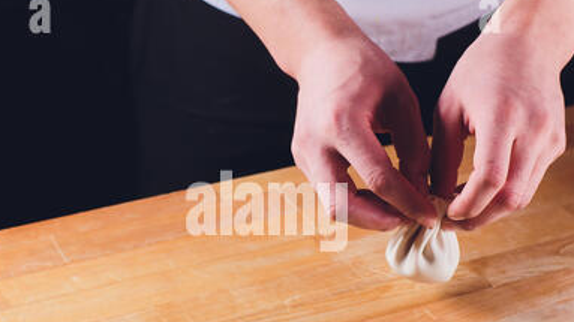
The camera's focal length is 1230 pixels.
* **width across the pleated dough dumpling seen at column 424, row 250 (centimeters):** 5
* **the pleated dough dumpling seen at column 424, row 250 depth (centimeters):** 88
